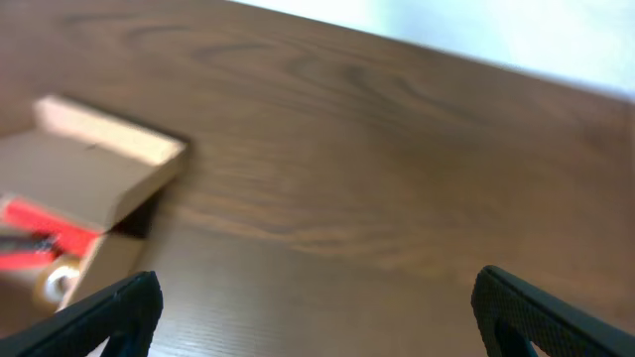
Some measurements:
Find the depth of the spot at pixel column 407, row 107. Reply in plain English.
About 48.6 cm.
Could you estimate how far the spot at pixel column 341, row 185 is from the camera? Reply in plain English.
Roughly 44.5 cm from the viewpoint.
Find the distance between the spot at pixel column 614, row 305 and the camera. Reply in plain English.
Approximately 43.9 cm.
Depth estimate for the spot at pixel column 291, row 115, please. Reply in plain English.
Approximately 46.5 cm.
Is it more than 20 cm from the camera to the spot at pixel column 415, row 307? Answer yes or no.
yes
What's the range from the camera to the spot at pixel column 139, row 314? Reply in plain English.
Estimated at 8.5 cm.
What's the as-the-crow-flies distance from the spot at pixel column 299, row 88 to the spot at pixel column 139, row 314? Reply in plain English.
It comes to 42.6 cm.
